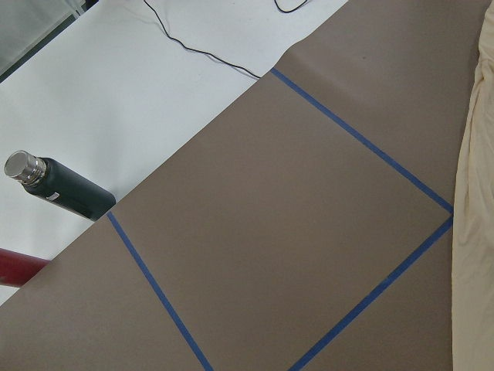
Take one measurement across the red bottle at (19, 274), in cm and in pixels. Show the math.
Actual size ≈ 5.9 cm
Endpoints: (16, 287), (24, 255)
Apparent size = √((24 − 16)² + (287 − 255)²) = 33 px
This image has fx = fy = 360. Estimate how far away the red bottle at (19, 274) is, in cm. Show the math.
Depth = focal length × actual size ÷ apparent size = 360 × 5.9 ÷ 33 = 64.4 cm
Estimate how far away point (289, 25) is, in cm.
84.1
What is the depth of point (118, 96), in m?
0.904
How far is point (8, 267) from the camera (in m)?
0.638
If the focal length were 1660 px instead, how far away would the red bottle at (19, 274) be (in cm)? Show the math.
Depth = focal length × actual size ÷ apparent size = 1660 × 5.9 ÷ 33 = 296.8 cm
